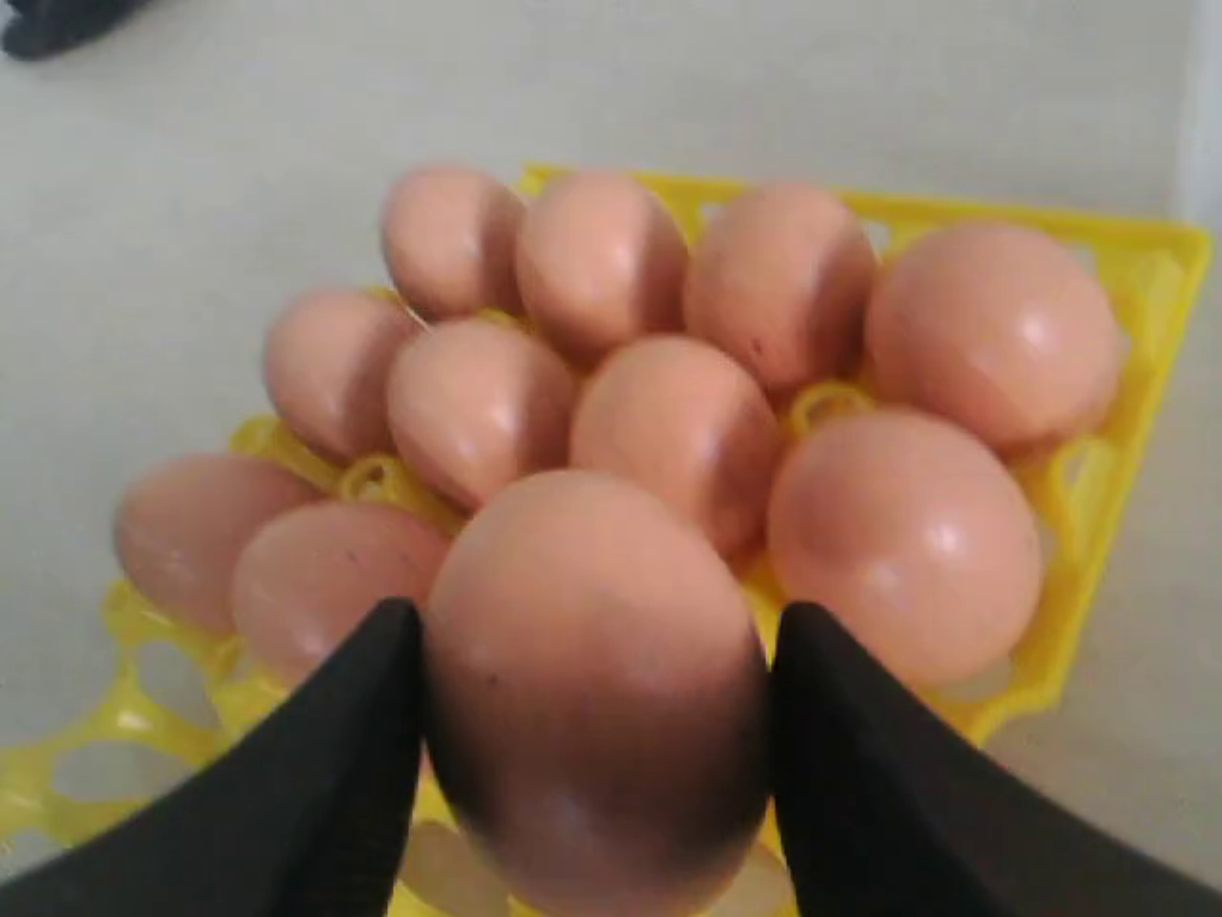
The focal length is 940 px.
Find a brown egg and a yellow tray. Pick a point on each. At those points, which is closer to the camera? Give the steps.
Brown egg: at (596, 667), depth ~ 9.9 cm
Yellow tray: at (1152, 262), depth ~ 18.2 cm
Depths: 9.9 < 18.2
Closer: brown egg
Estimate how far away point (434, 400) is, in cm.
18.8
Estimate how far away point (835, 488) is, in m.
0.139
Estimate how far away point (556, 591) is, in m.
0.103
